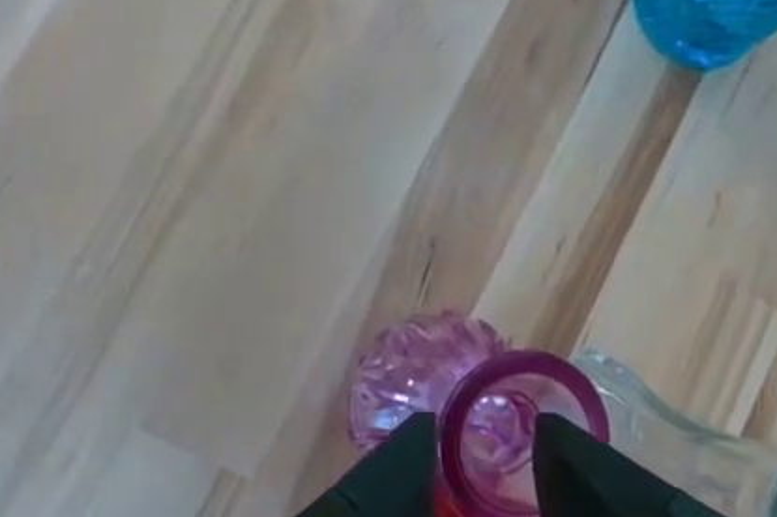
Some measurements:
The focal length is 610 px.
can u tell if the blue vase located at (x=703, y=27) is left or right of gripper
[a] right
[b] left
a

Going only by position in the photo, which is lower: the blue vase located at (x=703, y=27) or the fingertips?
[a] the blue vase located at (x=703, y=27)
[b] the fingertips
b

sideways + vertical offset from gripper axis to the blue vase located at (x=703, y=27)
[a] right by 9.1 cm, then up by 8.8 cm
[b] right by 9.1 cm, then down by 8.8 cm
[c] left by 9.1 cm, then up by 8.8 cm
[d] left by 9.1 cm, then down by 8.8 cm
a

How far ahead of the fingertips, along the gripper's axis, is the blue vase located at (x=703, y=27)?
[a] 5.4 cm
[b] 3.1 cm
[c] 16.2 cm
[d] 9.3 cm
c

